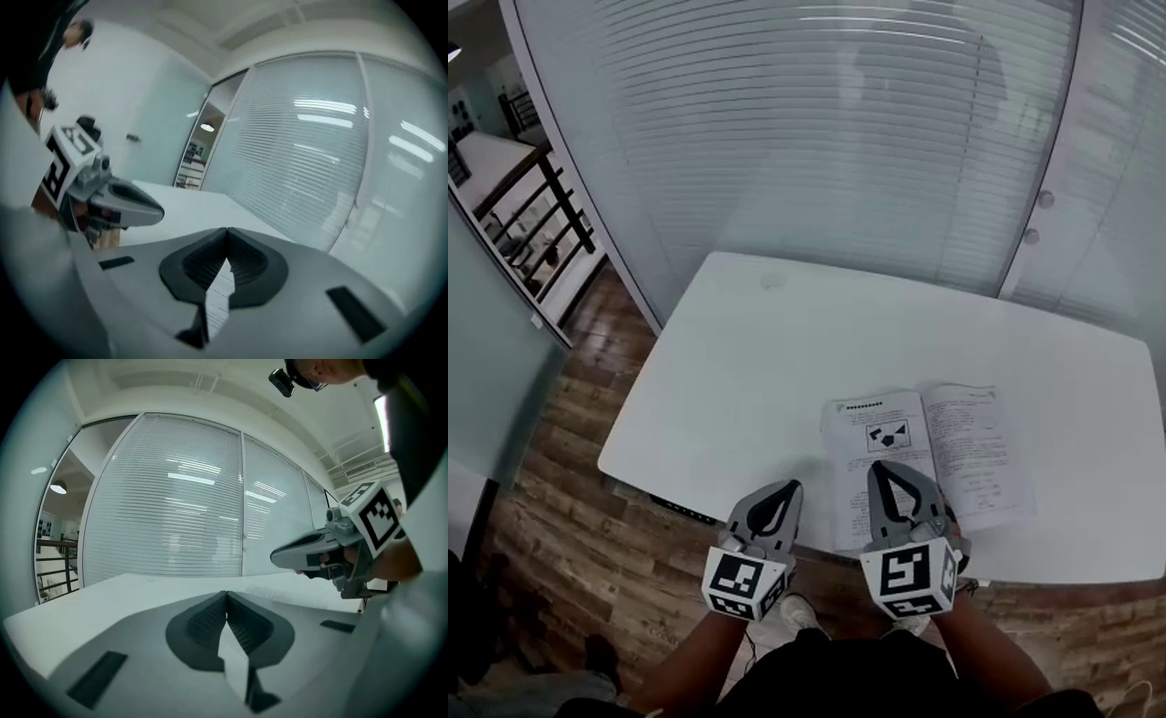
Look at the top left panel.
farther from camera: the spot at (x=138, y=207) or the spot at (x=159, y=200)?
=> spot at (x=159, y=200)
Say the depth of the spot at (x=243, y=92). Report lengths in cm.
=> 90.0
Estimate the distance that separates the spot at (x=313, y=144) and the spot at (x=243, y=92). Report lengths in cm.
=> 87.7
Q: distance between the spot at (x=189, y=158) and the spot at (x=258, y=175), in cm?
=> 172.9
